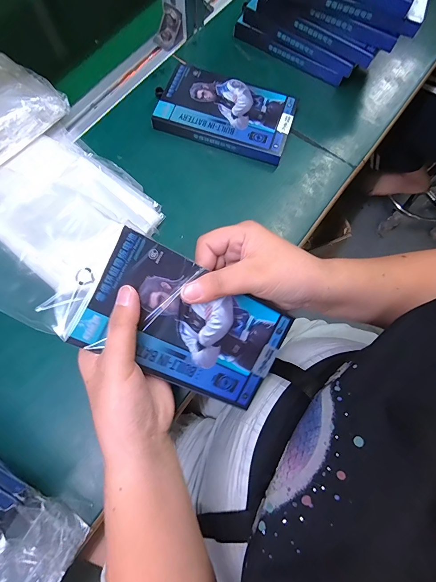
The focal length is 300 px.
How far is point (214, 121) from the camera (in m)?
0.37
